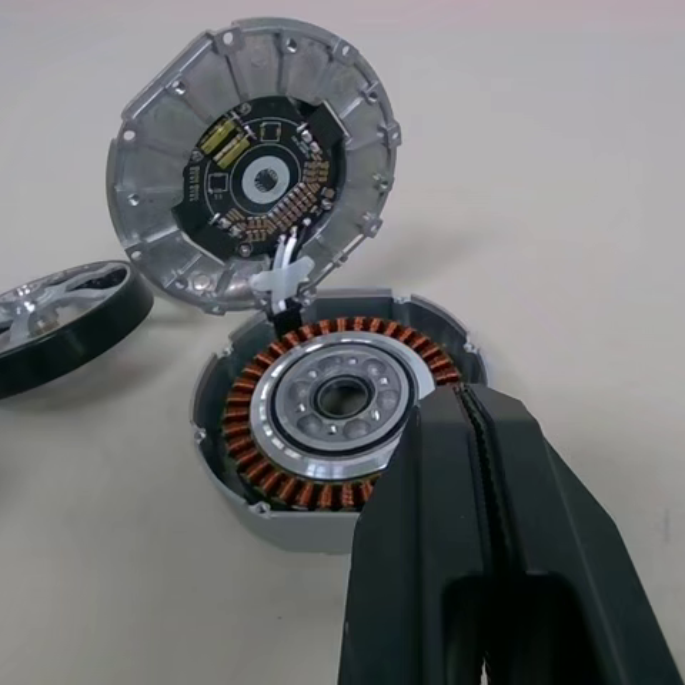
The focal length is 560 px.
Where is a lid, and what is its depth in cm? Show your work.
Location: (251, 160)
Endpoints: (138, 264), (367, 65)
Size in the image = sqrt((367 - 138)^2 + (264 - 65)^2) = 303 px
Physical size: about 9.0 cm
Depth = focal length * physical size / size in the image = 560 * 9.0 / 303 = 16.6 cm
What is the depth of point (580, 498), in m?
0.068
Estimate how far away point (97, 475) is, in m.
0.183
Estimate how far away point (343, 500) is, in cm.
15.1
